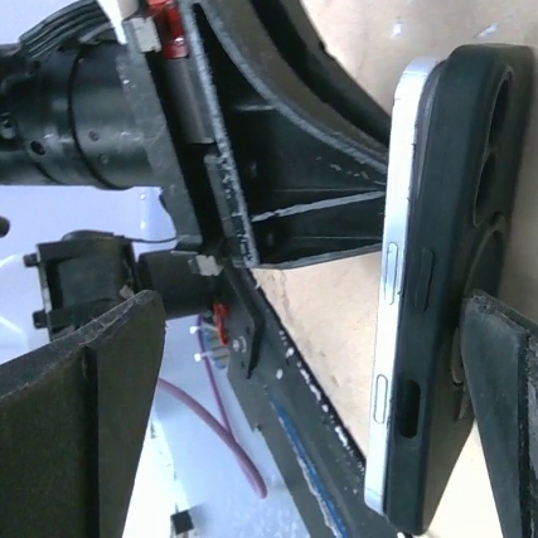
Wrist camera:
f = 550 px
<question>how far left-right is the black phone case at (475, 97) relative to the hand
(in meters) Return JSON. Positive means left.</question>
<answer>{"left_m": -0.040}</answer>
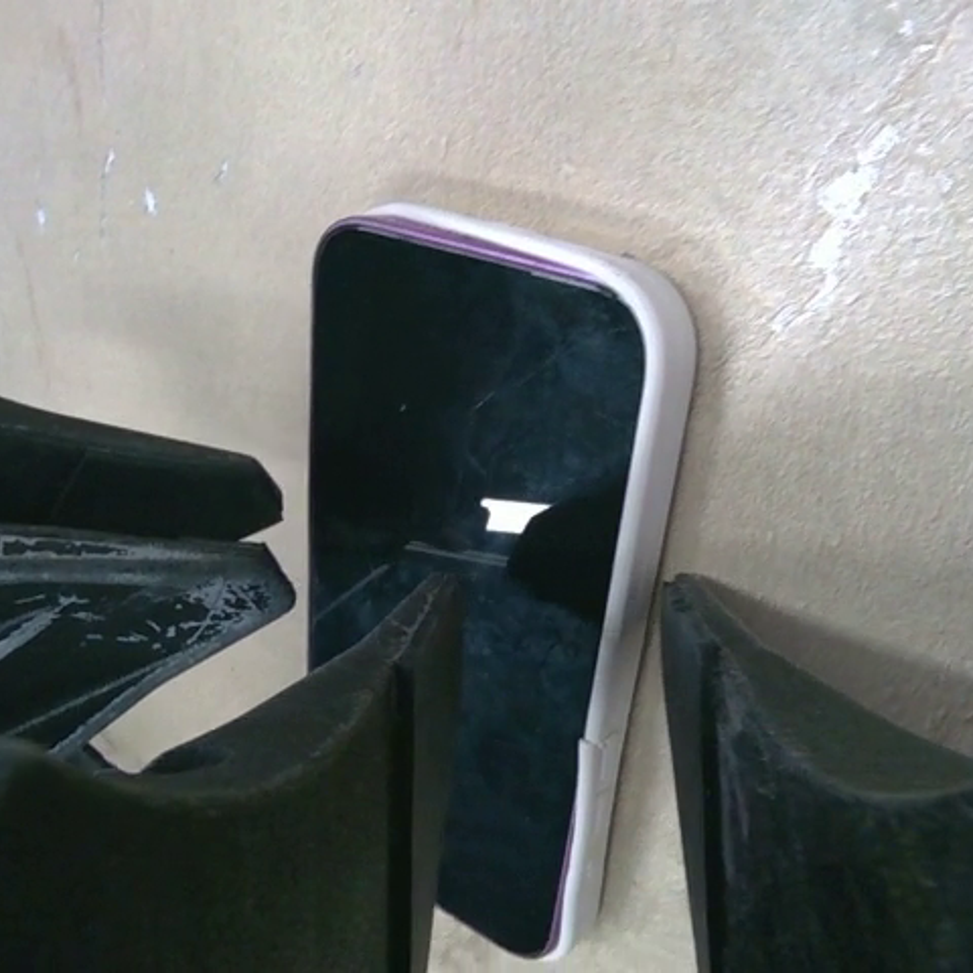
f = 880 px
<question>how far left-right is the phone at (499, 335) relative to the hand
(in meters) Return JSON. Count left as positive.</question>
<answer>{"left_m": 0.010}</answer>
